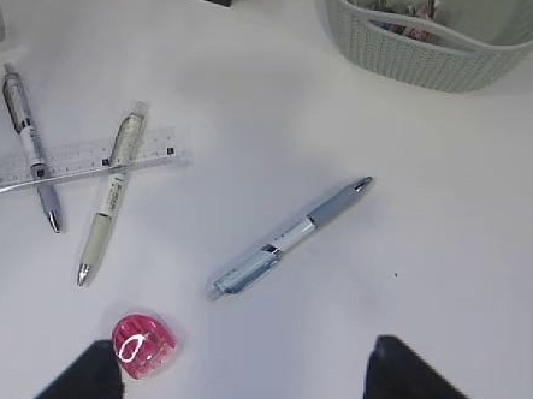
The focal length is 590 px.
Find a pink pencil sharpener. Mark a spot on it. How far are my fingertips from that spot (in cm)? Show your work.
Where the fingertips would meet: at (239, 354), depth ~ 12.1 cm
Pink pencil sharpener: at (144, 346), depth ~ 40.5 cm
Ahead = object depth - fingertip depth = 40.5 - 12.1 = 28.4 cm
Right of the fingertips ~ -6.8 cm
Down from the fingertips ~ 5.4 cm
Distance = sqrt(ahead**2 + right**2 + down**2) = sqrt(28.4**2 + (-6.8)**2 + 5.4**2) = 29.7 cm
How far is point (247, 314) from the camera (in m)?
0.42
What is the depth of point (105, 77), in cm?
47.8
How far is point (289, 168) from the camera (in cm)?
44.5
